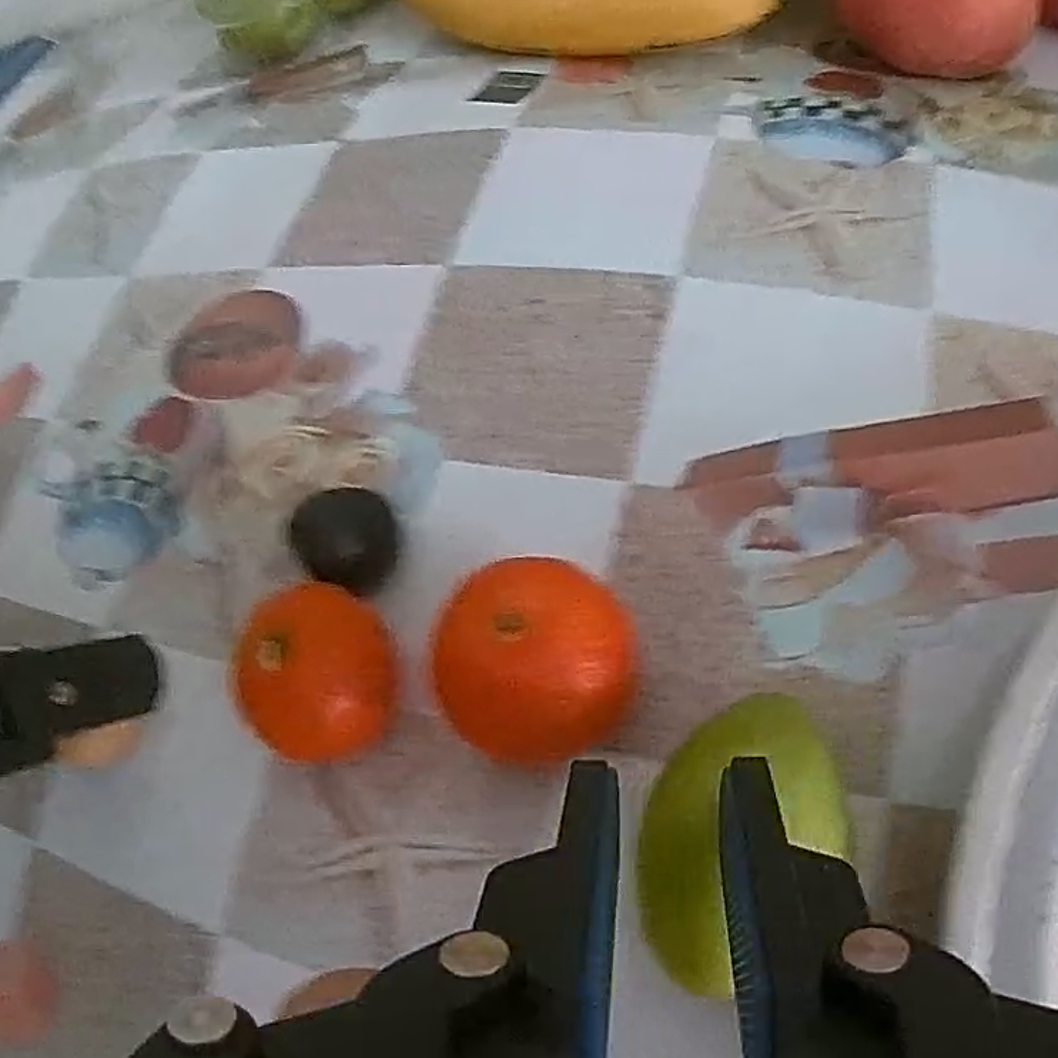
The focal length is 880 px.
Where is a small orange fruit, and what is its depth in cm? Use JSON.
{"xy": [529, 648], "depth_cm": 15.3}
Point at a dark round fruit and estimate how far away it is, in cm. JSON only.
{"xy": [340, 531], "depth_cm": 18.4}
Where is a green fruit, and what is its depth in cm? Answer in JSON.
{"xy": [679, 873], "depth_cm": 13.5}
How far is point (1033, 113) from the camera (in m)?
0.246
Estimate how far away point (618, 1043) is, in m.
0.150
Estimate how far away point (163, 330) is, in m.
0.247
